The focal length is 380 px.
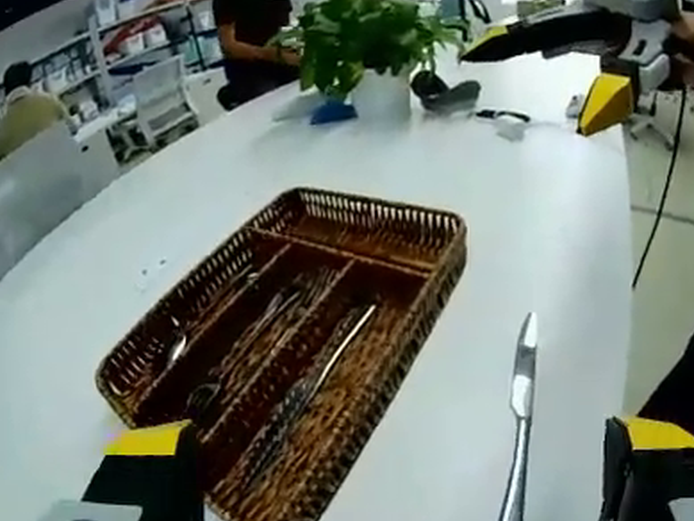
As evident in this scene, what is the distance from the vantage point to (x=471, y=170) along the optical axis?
1.855ft

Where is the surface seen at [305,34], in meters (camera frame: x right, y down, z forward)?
(-0.097, -0.467, 0.681)

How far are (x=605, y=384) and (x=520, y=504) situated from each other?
0.424 ft

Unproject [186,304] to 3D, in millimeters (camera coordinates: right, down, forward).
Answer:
(-186, 49, 404)

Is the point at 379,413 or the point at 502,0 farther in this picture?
the point at 502,0

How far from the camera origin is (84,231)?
2.371 feet

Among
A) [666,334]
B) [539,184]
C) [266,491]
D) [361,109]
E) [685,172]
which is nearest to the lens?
[266,491]

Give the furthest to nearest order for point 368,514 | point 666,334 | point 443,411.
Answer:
point 666,334 → point 443,411 → point 368,514

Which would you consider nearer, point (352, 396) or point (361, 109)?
point (352, 396)

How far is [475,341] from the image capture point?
1.050 feet

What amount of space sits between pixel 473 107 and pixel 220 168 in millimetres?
576

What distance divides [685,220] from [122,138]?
12.357ft

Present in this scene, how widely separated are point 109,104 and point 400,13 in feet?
15.945

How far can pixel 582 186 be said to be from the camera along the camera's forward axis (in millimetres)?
481

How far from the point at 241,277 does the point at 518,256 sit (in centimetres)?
32.6

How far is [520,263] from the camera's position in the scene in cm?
38.6

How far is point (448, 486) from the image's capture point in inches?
8.93

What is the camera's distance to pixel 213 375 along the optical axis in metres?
0.341

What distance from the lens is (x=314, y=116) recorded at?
86.8 centimetres

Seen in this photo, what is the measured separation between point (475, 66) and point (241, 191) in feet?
3.316

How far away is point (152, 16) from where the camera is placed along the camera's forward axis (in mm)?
3736

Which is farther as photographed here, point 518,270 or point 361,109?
point 361,109

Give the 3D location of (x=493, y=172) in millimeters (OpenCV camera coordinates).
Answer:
(227, -140, 549)
